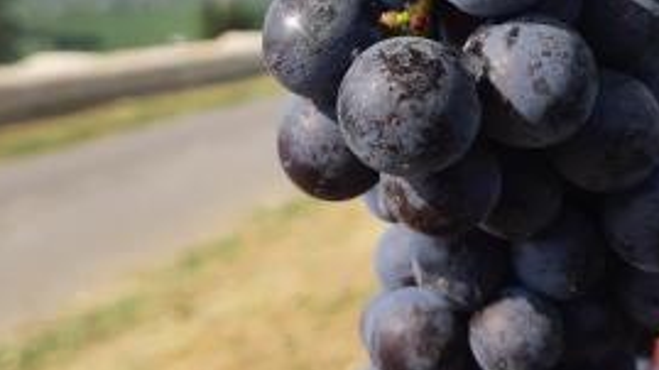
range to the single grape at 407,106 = 0.194 metres.
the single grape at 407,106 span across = 0.015 metres.
